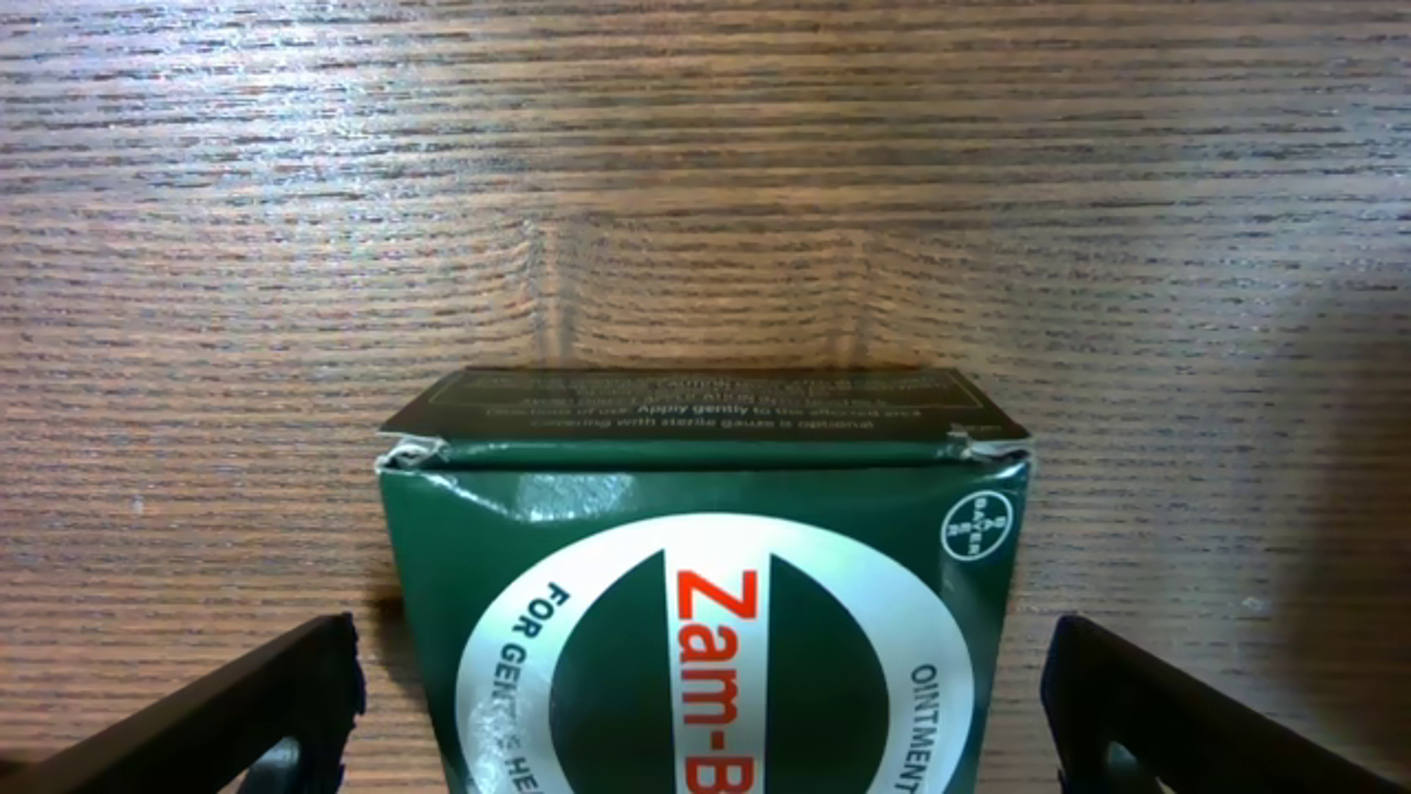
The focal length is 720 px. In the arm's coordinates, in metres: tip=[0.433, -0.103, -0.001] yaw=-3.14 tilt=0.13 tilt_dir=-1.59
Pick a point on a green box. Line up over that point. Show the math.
Green box: pixel (706, 596)
Where the gripper would land: (703, 652)
Error right in the image ≈ 0.000 m
Error up in the image ≈ 0.021 m
Image right, in the arm's axes = (cos(yaw), sin(yaw)) = (cos(-3.14), sin(-3.14)) = (-1.000, -0.002)
Image up, in the arm's axes = (-sin(yaw), cos(yaw)) = (0.002, -1.000)
Move = error right × image right + error up × image up = 0.000 × (-1.000, -0.002) + 0.021 × (0.002, -1.000) = (0.000, -0.021) m
New position = tip + move = (0.433, -0.103) + (0.000, -0.021) = (0.433, -0.124) m
Length of the move = √(0.000² + (-0.021)²) = 0.021 m
Lined up before moving (within 0.02 m)? 0.021 ≥ 0.02, so no
